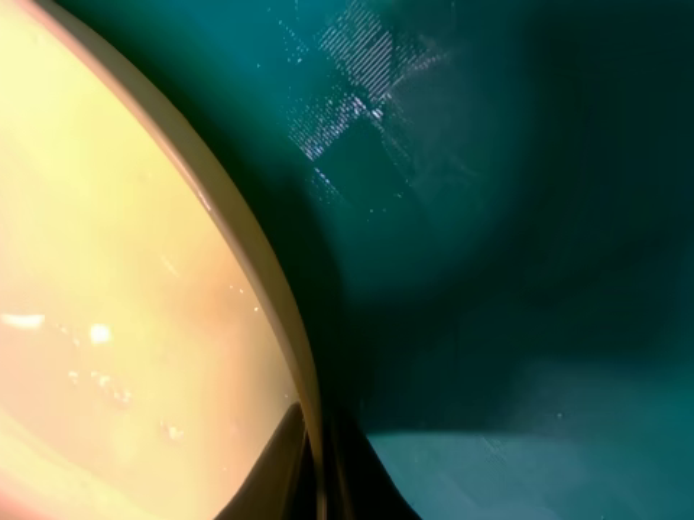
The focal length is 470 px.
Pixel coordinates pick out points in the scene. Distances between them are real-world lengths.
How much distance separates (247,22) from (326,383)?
69 mm

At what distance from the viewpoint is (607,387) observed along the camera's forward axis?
0.270 ft

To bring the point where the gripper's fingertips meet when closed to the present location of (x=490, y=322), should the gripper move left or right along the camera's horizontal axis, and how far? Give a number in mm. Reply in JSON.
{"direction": "right", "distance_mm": 31}

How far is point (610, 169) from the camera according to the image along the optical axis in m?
0.069

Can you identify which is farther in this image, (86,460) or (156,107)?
(86,460)

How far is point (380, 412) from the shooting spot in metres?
0.098

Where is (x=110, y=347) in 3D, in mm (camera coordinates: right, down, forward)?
(-56, 21, 107)

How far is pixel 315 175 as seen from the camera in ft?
0.266

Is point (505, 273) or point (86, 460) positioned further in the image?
point (86, 460)

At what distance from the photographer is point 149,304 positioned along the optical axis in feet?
0.325

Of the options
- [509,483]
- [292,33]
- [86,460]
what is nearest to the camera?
[292,33]

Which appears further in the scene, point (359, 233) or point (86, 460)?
point (86, 460)

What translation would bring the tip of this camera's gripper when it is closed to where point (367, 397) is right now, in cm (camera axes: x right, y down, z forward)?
(1.0, -0.6, 0.2)

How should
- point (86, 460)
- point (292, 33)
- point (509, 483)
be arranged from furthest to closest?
point (86, 460)
point (509, 483)
point (292, 33)

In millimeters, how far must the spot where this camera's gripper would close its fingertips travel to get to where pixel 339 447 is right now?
23

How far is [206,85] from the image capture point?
0.260 feet

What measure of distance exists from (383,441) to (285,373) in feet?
0.086

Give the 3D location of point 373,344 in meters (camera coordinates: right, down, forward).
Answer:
(0.005, 0.016, 0.091)

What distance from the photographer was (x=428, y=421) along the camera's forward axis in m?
0.095

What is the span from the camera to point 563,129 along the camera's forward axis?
0.225 feet

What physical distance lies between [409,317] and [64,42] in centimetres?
8.0

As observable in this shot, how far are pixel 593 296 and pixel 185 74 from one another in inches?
3.04

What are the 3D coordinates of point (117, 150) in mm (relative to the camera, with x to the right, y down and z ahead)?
(-44, -21, 86)

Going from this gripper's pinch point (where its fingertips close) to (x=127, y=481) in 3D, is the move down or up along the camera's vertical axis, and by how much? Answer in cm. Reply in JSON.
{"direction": "down", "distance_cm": 2.7}

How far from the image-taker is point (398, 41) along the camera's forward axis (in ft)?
0.228

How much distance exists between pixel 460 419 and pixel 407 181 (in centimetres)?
4.8
